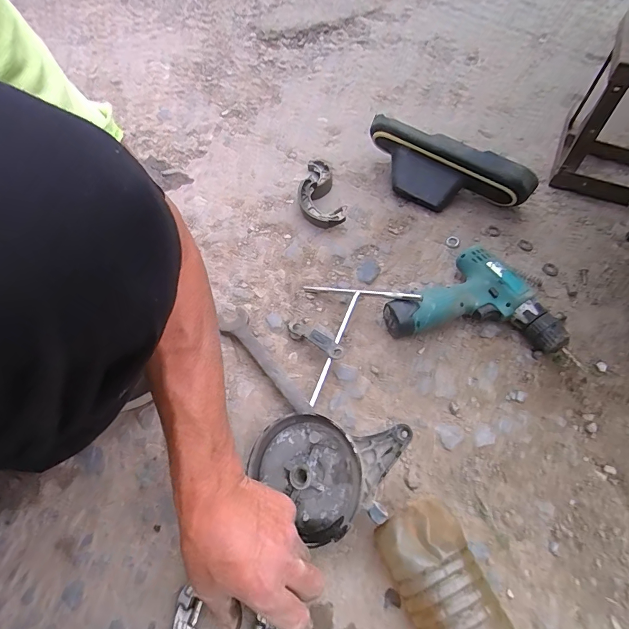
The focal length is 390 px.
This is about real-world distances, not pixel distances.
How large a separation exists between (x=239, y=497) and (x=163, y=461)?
163 millimetres

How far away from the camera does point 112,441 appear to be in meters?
0.45

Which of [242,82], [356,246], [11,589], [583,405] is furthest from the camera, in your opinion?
[242,82]

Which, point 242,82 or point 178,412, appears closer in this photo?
point 178,412

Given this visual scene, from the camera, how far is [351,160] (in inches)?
31.10

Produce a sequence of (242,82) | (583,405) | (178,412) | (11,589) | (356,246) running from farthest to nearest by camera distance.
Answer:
(242,82) → (356,246) → (583,405) → (11,589) → (178,412)

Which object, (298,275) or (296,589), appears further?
(298,275)

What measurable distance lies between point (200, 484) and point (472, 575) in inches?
9.77

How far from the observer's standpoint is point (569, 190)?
0.79 m

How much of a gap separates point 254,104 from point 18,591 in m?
0.96

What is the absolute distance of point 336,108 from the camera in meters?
0.91

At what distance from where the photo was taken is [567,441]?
0.48 metres

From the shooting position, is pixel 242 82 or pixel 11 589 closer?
pixel 11 589

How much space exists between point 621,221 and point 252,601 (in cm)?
86.9

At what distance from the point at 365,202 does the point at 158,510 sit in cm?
56.7

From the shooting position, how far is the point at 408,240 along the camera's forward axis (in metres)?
0.67

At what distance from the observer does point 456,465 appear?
0.46 meters

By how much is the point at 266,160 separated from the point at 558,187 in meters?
0.60

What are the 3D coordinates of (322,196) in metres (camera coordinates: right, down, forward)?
(0.015, -0.213, 0.705)

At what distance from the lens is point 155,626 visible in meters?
0.36

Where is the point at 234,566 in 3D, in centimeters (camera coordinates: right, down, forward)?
(-6.1, 19.1, 29.5)

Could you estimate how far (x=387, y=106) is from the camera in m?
0.99

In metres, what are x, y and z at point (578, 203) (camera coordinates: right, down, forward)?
(0.523, -0.221, 0.771)
